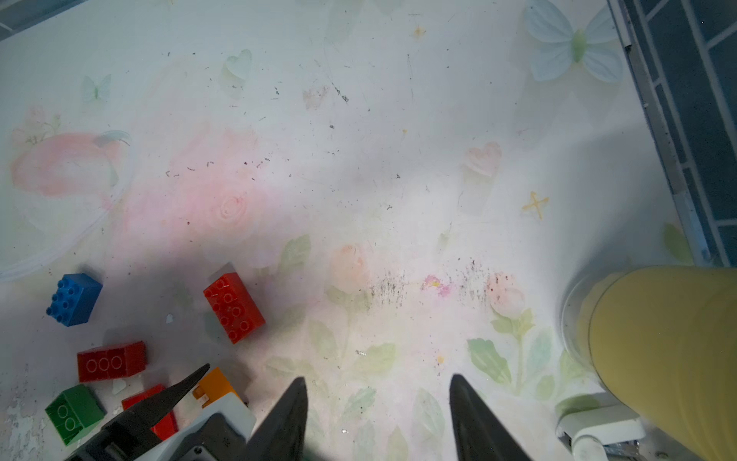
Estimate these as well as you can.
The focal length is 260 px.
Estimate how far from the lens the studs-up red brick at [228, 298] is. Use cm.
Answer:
27.5 centimetres
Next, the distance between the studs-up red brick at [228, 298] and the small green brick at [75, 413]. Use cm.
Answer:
22.1 centimetres
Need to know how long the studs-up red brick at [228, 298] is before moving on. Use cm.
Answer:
6.3 centimetres
